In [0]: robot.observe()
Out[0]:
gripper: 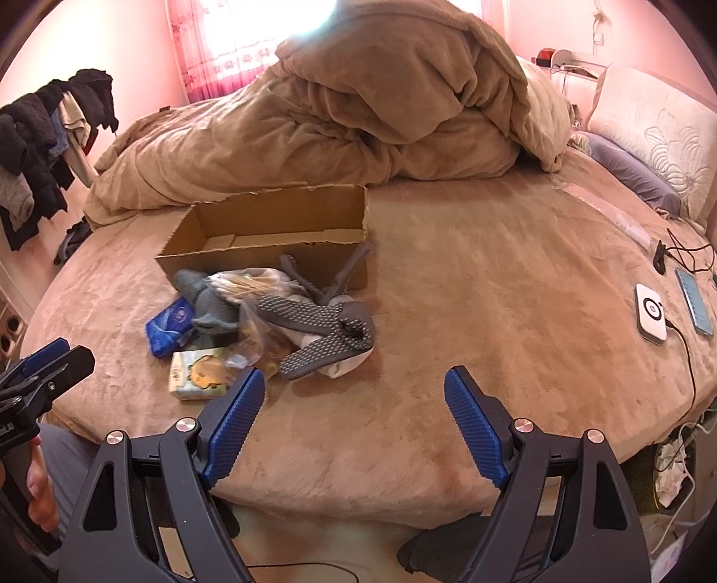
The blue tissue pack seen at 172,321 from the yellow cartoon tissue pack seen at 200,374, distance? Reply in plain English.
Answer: That's roughly 86 mm.
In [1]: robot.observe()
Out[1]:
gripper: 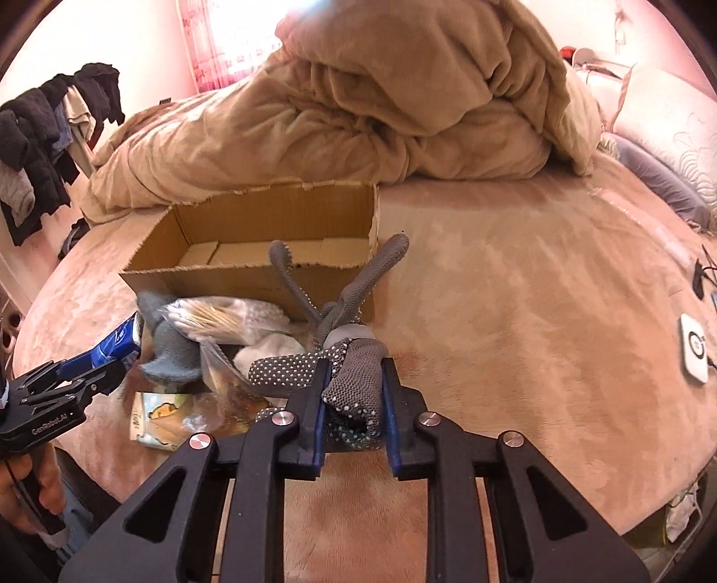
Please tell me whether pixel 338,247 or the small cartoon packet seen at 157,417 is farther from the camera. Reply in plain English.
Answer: I'd go with pixel 338,247.
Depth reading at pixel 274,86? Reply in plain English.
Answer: Roughly 315 mm from the viewpoint.
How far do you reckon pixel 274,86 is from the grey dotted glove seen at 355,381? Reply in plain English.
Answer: Straight line: 421 mm.
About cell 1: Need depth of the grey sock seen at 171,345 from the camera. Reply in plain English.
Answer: It's roughly 165 mm from the lens.
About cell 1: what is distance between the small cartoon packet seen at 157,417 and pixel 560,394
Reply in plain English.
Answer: Somewhere around 308 mm.
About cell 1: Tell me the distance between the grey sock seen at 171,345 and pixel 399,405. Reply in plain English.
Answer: Around 167 mm.
